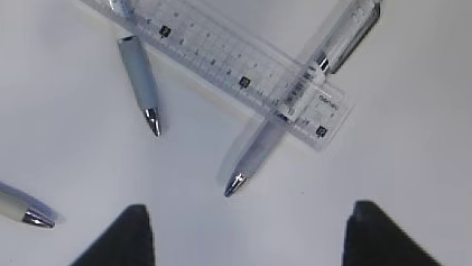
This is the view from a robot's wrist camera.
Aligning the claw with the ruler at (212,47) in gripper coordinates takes 15 mm to the left and 21 mm down.
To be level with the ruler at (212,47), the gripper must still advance 180 mm.
